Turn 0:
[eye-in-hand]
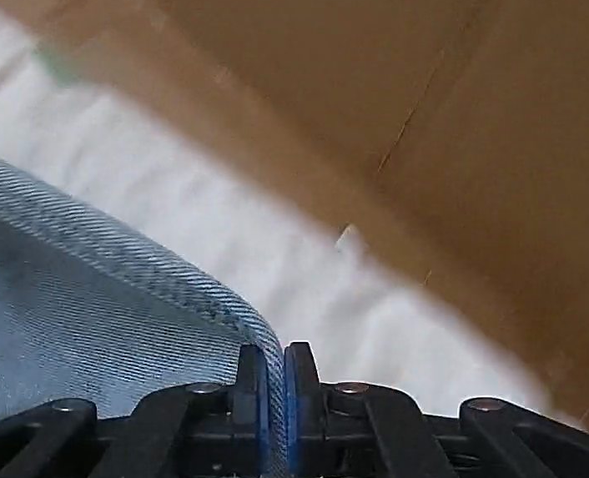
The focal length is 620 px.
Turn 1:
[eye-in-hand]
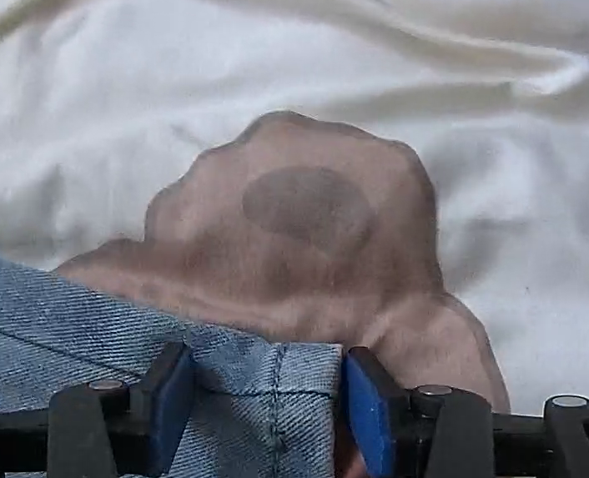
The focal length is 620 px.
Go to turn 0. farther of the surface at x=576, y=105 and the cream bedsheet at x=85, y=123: the cream bedsheet at x=85, y=123
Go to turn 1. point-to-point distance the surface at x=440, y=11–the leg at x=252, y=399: 13 cm
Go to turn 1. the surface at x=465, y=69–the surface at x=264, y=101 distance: 6 cm
